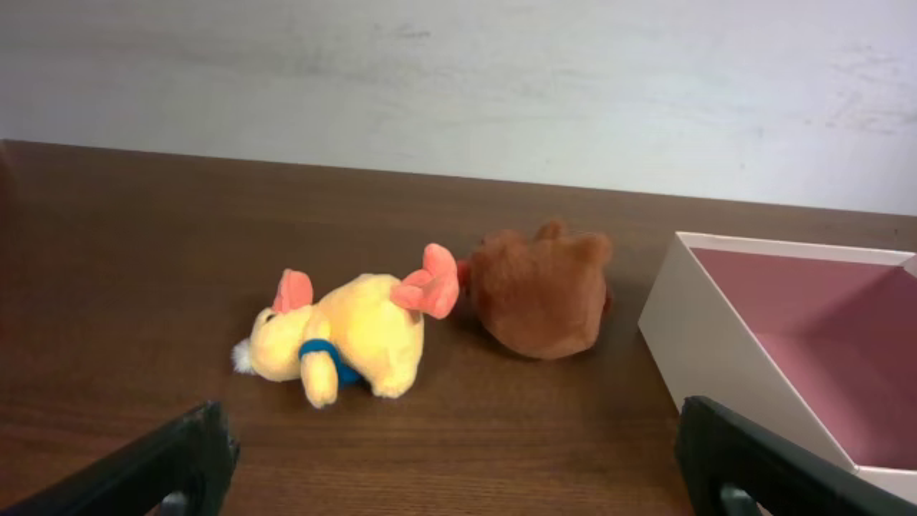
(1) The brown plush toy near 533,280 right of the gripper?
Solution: yep
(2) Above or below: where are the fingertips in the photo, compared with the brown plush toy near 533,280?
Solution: below
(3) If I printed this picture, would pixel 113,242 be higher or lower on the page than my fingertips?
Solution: higher
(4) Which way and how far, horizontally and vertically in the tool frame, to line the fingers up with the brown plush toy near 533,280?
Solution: right 5.1 cm; down 8.5 cm
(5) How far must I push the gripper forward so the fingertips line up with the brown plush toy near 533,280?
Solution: approximately 21.8 cm
